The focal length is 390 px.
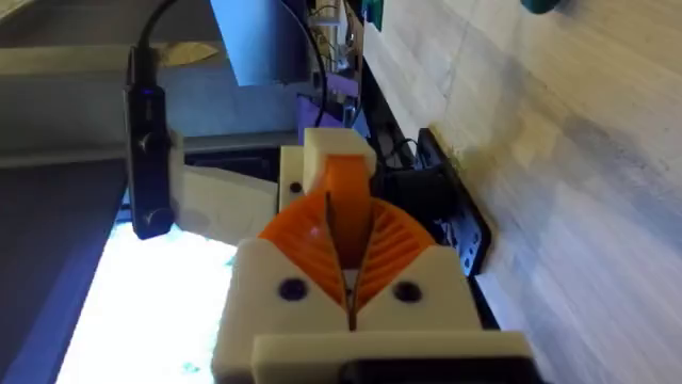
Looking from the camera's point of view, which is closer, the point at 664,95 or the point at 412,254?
the point at 412,254

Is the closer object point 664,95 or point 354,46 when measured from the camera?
point 664,95

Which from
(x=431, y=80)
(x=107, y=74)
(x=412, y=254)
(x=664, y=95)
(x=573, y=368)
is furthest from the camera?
(x=107, y=74)

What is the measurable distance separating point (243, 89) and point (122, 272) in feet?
6.42

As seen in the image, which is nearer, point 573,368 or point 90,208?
point 573,368

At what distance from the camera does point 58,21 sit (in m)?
3.29

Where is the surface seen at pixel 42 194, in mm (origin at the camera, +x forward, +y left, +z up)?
(3146, 2456, -69)

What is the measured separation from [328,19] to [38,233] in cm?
276.2

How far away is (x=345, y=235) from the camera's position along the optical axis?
17.9 centimetres

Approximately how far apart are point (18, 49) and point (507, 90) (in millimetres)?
3856

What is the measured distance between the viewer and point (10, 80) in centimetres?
282.2

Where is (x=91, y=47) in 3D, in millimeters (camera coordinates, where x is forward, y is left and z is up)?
(3027, 1981, 1080)

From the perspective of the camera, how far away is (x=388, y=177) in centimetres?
43.8

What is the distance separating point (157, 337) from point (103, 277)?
70.5 cm

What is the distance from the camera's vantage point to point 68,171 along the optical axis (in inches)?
130.39

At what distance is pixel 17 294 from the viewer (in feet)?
8.71

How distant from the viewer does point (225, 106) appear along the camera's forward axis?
3.74 metres

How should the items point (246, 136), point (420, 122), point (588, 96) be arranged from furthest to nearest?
point (246, 136) → point (420, 122) → point (588, 96)

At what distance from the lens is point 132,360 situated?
3159mm

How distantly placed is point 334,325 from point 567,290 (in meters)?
0.22

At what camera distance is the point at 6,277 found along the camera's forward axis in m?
2.71

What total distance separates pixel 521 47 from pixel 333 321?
26.9 cm

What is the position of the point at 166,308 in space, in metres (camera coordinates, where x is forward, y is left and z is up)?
(3.456, 1.587, -1.088)
